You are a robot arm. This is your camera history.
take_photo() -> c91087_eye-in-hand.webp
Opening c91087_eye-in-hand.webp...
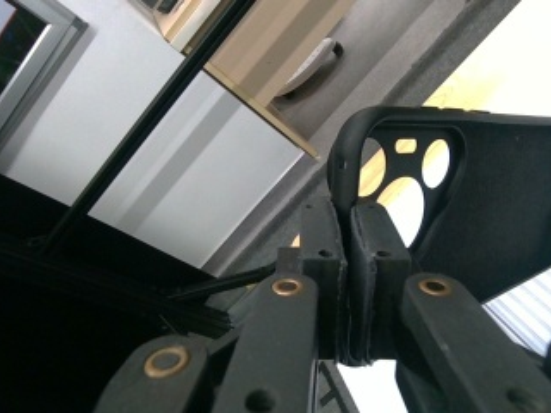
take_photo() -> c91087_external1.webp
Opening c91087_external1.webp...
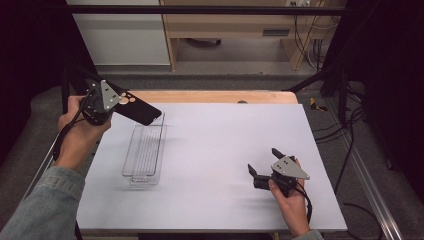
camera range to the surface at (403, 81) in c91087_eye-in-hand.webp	142 centimetres
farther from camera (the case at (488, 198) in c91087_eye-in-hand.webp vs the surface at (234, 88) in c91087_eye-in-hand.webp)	The surface at (234, 88) in c91087_eye-in-hand.webp
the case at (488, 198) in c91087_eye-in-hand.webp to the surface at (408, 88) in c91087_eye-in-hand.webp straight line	137 centimetres
